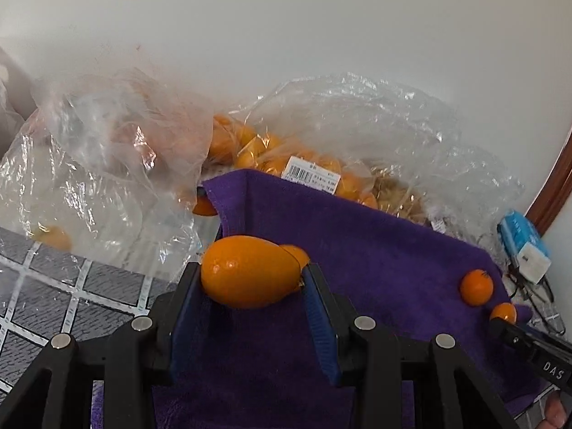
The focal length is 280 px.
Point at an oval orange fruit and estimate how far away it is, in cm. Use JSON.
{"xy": [245, 272], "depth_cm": 10.1}
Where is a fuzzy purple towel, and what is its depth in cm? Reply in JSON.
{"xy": [252, 403], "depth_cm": 12.1}
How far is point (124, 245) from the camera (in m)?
0.174
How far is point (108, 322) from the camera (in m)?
0.139
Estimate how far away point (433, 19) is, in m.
0.259
